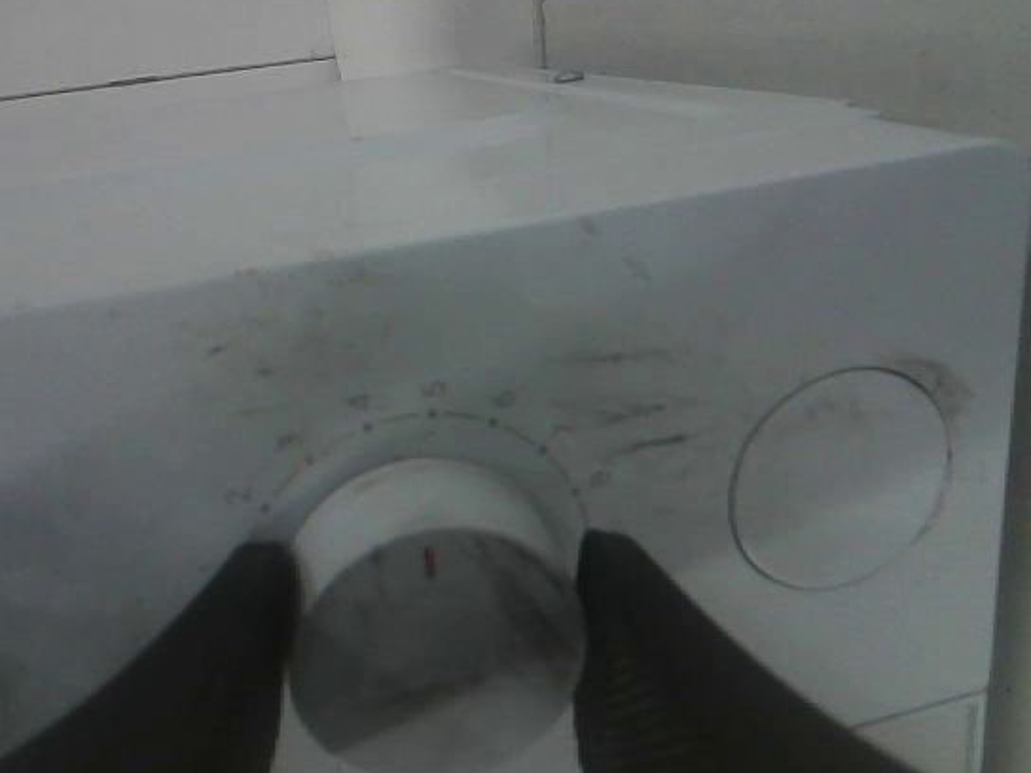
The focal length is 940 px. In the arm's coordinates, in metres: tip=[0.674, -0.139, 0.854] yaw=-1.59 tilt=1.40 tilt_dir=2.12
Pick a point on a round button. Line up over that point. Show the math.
Round button: pixel (842, 478)
Where the gripper would land: (425, 606)
Offset right in the picture ≈ -0.008 m, ignoring height (the point only appears right of the landing spot because of the viewpoint)
Offset up in the picture ≈ -0.003 m
Picture right, in the arm's axes = (cos(yaw), sin(yaw)) = (cos(-1.59), sin(-1.59)) = (-0.019, -1.000)
Picture up, in the arm's axes = (-sin(yaw), cos(yaw)) = (1.000, -0.019)
Move = offset right × picture right + offset up × picture up = -0.008 × (-0.019, -1.000) + (-0.003) × (1.000, -0.019) = (-0.003, 0.008) m
New position = tip + move = (0.674, -0.139) + (-0.003, 0.008) = (0.671, -0.131) m
Distance to move = √((-0.003)² + 0.008²) = 0.009 m
Already lined up (within 0.02 m)? 0.009 < 0.02, so yes
